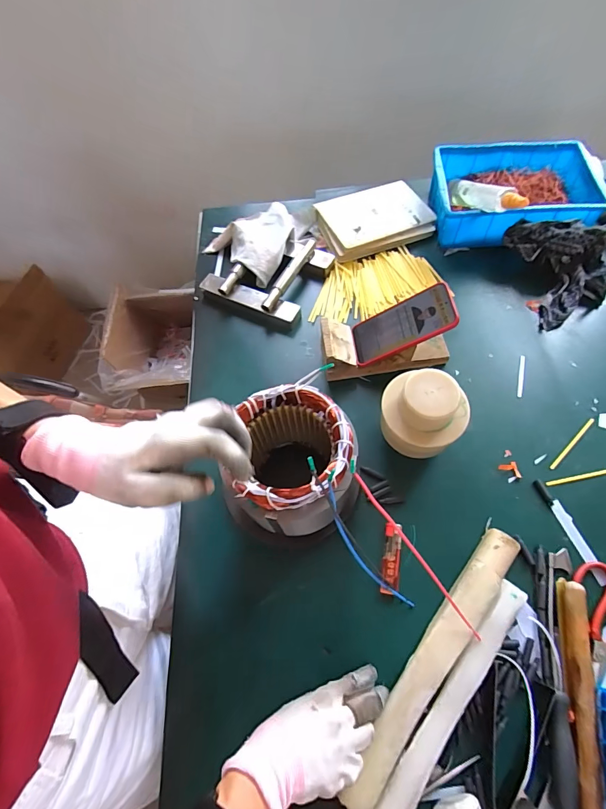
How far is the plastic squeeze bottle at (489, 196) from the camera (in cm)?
68.6
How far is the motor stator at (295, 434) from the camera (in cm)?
47.1
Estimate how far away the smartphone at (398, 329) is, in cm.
60.1
